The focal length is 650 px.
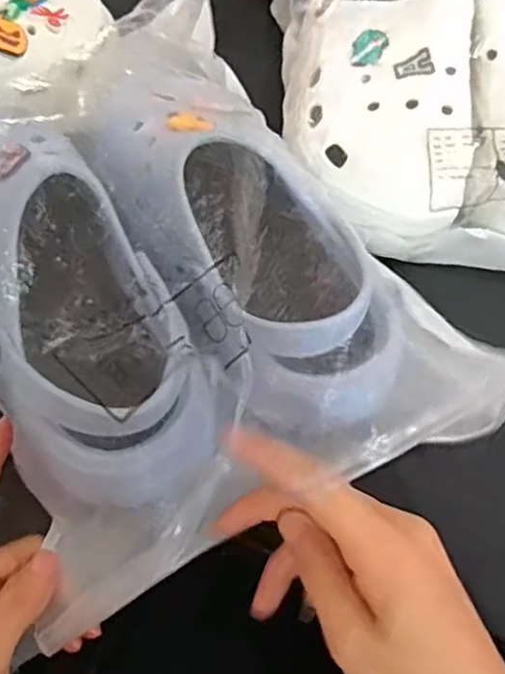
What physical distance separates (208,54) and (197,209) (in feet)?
0.605

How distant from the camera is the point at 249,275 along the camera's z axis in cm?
30.8

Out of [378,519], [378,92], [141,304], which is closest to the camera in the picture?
[378,519]

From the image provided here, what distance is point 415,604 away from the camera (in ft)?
0.808

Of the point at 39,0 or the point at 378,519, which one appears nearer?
the point at 378,519

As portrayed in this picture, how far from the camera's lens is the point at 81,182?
1.013ft

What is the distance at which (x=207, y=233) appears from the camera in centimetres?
30.4

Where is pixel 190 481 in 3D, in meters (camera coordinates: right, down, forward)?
(-0.031, 0.070, 0.317)

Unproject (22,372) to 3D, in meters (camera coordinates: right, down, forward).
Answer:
(-0.108, 0.016, 0.299)

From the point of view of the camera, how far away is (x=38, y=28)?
1.376 ft

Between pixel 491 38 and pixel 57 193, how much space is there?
0.291 meters

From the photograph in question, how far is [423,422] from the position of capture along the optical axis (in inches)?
11.32

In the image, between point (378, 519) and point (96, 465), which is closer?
point (378, 519)

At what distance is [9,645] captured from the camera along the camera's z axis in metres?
0.282

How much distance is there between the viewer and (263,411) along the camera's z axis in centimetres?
30.6

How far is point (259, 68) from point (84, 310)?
376mm

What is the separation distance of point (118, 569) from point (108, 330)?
117 mm

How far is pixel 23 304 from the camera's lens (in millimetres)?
299

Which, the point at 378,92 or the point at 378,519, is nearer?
the point at 378,519

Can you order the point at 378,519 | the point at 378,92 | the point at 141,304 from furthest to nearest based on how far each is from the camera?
the point at 378,92 > the point at 141,304 > the point at 378,519

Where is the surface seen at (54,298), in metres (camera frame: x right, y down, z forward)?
(-0.092, -0.018, 0.296)

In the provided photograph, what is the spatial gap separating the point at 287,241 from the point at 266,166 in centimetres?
4.3

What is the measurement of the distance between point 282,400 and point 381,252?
5.71 inches
